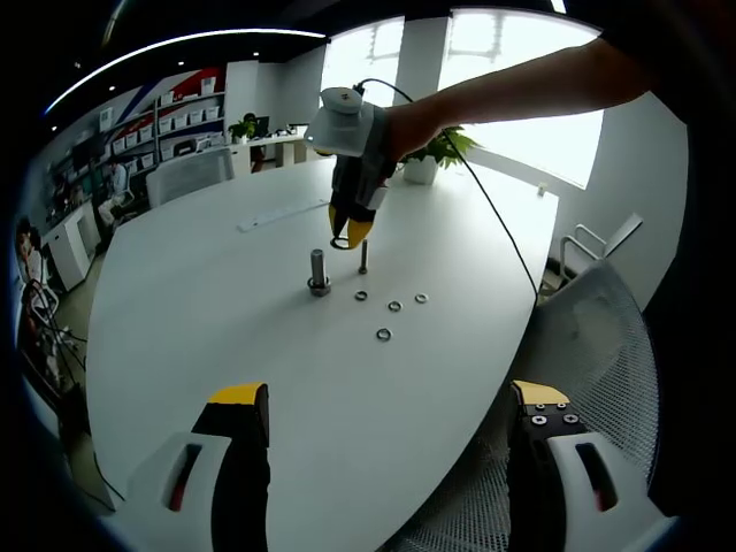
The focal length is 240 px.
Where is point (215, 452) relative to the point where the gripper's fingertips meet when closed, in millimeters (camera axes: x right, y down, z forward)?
(-58, -3, -65)

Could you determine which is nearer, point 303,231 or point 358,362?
point 358,362

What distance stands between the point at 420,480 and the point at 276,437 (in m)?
0.138

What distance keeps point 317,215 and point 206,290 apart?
1.092ft

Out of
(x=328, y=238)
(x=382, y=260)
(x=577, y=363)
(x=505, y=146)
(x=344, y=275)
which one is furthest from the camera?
(x=505, y=146)

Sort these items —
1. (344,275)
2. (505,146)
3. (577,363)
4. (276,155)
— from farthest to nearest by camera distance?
1. (276,155)
2. (505,146)
3. (344,275)
4. (577,363)

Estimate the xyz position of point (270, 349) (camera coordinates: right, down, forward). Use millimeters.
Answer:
(-132, 80, 261)

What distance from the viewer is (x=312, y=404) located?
215mm

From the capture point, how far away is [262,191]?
0.728 m

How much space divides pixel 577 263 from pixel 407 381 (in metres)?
1.518

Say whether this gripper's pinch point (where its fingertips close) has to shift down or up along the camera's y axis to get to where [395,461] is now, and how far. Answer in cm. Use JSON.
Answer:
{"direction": "down", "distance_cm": 10.4}

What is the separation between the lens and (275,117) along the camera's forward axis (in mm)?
3657

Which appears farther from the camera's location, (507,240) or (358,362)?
(507,240)

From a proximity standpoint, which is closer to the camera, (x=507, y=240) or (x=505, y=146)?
(x=507, y=240)

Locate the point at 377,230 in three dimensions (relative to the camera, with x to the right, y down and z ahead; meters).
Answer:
(-0.008, -0.113, 0.531)

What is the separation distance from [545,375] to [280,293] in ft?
1.287

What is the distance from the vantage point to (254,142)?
6.912 feet

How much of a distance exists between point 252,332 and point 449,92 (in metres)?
0.379

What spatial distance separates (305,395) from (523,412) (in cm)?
21.0

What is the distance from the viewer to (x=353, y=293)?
35.8cm

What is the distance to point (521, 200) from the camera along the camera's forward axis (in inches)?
39.26

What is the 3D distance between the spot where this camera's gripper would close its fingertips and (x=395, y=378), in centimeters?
14.4

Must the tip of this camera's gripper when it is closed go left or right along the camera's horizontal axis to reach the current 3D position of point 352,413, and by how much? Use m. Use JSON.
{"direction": "left", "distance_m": 0.032}

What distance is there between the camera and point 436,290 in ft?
1.254

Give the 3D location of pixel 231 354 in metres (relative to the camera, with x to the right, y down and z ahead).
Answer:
(-0.180, 0.088, 0.244)

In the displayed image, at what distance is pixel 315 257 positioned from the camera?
313 mm

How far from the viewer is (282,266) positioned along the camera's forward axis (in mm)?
394
